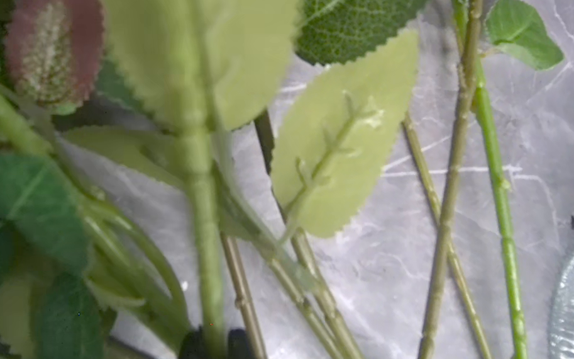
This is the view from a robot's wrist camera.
Judge whether pixel 392,279 lies more than 8 centimeters away from the camera. True or false?

True.

Find the real distance, not the image one, between pixel 423,244 and pixel 392,279.

2.0 centimeters.

If you measured straight from pixel 426,74 to pixel 314,358 with a ruler, what would you get?

11.3 centimeters.

Estimate the distance that separates pixel 503,55 and pixel 540,346.

12.5 centimeters.

How far does the camera sit from pixel 540,346?

22.5 centimeters.

From the camera's point of view, which is nearer: pixel 314,358 or pixel 491,256?

Pixel 314,358.

Pixel 503,55 and pixel 426,74: which is further from the camera?

Pixel 503,55.

